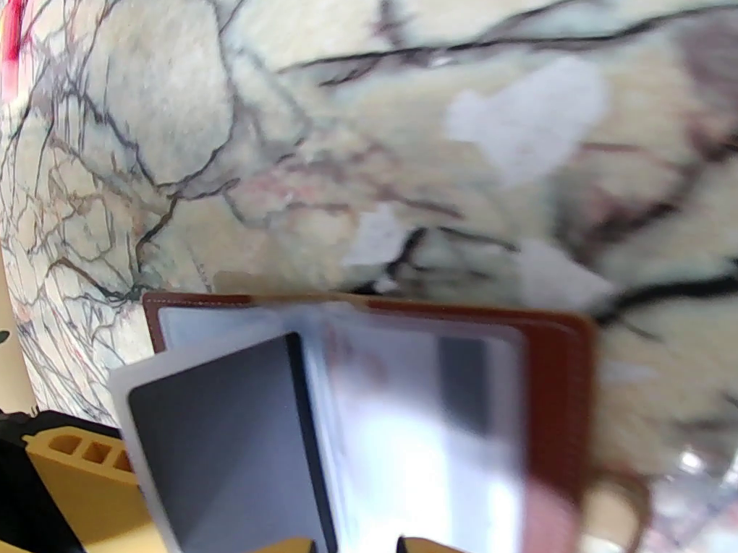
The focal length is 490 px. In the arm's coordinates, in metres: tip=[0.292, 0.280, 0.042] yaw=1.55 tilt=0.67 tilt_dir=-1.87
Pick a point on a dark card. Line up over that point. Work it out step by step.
Dark card: at (231, 439)
Spot straight below the gripper: (444, 447)
Gap right in the image ≈ -0.047 m
Gap up in the image ≈ -0.003 m
Image right, in the arm's axes = (cos(yaw), sin(yaw)) = (cos(1.55), sin(1.55)) = (0.021, 1.000)
Image up, in the arm's axes = (-sin(yaw), cos(yaw)) = (-1.000, 0.021)
Move = gap right × image right + gap up × image up = -0.047 × (0.021, 1.000) + (-0.003) × (-1.000, 0.021) = (0.002, -0.047) m
New position = tip + move = (0.292, 0.280) + (0.002, -0.047) = (0.294, 0.233) m
Distance to move = √(0.002² + (-0.047)²) = 0.047 m
Lined up to begin with (within 0.02 m)? 0.047 ≥ 0.02, so no
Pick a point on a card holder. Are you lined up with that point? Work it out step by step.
Card holder: at (560, 371)
Spot straight below the gripper: (444, 447)
Gap right in the image ≈ 0.024 m
Gap up in the image ≈ 0.028 m
Image right, in the arm's axes = (cos(yaw), sin(yaw)) = (cos(1.55), sin(1.55)) = (0.021, 1.000)
Image up, in the arm's axes = (-sin(yaw), cos(yaw)) = (-1.000, 0.021)
Move = gap right × image right + gap up × image up = 0.024 × (0.021, 1.000) + 0.028 × (-1.000, 0.021) = (-0.027, 0.025) m
New position = tip + move = (0.292, 0.280) + (-0.027, 0.025) = (0.265, 0.305) m
Distance to move = √((-0.027)² + 0.025²) = 0.037 m
Lined up (within 0.02 m)? 0.037 ≥ 0.02, so no
